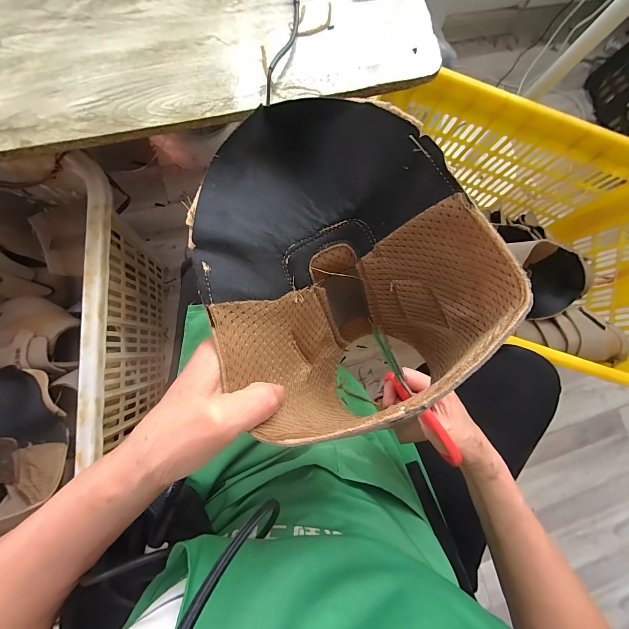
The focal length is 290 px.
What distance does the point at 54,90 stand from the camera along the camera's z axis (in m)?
0.35

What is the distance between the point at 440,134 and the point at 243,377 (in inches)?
31.34

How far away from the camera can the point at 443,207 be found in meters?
0.17

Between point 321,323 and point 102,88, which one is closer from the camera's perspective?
point 321,323

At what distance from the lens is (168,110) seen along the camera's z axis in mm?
372

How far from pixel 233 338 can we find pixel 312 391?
86 mm

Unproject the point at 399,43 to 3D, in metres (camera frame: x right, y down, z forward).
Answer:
(0.122, -0.387, 0.414)

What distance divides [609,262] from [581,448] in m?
0.59

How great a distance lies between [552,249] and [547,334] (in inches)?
7.89

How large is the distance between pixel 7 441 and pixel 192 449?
1.824 ft

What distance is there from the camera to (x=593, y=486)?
0.93 meters

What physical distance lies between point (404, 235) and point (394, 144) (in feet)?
0.18

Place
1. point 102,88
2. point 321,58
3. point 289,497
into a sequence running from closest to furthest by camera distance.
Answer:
point 289,497 < point 102,88 < point 321,58

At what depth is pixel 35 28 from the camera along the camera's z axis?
363 mm

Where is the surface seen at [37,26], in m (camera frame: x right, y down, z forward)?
(-0.346, -0.358, 0.362)

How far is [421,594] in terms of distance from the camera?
0.19 metres

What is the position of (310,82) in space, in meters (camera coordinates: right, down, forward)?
(-0.006, -0.314, 0.393)

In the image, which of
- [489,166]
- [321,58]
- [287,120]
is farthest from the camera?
[489,166]

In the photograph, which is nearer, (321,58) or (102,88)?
(102,88)

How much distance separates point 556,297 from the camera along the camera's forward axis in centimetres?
66.6

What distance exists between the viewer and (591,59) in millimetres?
1195

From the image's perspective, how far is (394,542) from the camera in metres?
0.29

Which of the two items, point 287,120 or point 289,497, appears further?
point 289,497
